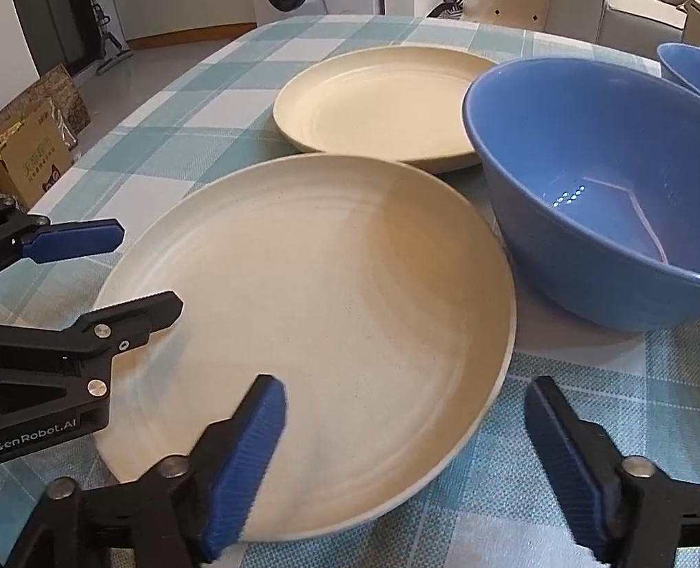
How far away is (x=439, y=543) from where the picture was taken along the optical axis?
0.133 metres

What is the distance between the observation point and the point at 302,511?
0.137 metres

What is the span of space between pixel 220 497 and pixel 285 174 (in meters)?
0.199

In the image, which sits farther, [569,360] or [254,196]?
[254,196]

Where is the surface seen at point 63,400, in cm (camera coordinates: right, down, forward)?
(-9.7, 3.9, 11.3)

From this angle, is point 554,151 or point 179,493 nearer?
point 179,493

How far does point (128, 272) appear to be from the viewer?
208 millimetres

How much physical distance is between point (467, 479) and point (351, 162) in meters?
0.172

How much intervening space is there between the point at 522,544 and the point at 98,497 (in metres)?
0.141

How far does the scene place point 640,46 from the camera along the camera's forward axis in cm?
93.5

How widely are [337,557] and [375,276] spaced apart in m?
0.130

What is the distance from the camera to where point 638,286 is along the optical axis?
0.362 feet

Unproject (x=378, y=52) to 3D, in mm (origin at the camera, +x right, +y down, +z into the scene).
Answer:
(21, -217, 352)

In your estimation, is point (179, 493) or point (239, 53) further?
point (239, 53)

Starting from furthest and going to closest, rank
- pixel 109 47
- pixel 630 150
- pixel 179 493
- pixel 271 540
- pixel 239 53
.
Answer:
pixel 109 47
pixel 239 53
pixel 630 150
pixel 271 540
pixel 179 493

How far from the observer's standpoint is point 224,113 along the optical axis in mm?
362

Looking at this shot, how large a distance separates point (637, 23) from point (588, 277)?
1361 mm

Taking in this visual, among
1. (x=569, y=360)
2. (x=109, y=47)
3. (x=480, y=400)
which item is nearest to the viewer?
(x=480, y=400)

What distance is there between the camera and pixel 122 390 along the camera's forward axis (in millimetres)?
172

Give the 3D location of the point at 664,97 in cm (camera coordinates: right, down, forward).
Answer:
(17.8, -10.9, 17.5)

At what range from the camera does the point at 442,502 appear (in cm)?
14.4

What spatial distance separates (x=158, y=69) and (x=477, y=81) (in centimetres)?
224.3

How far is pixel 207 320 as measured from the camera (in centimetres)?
20.2
